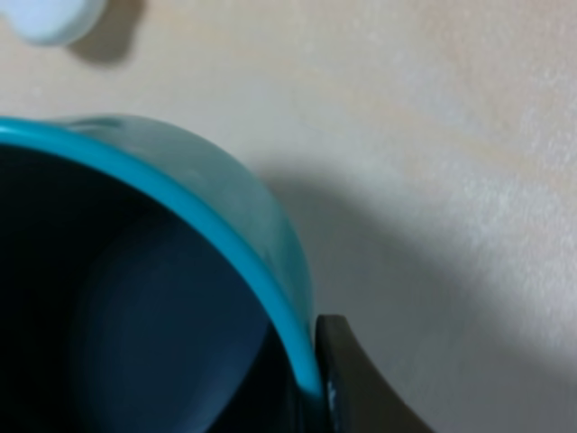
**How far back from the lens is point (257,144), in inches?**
7.6in

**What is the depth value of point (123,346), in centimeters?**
15.3cm

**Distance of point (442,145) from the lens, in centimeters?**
18.1cm

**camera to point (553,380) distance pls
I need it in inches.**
7.7in

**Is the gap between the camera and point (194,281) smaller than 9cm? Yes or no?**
no

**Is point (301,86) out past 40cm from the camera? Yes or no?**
no

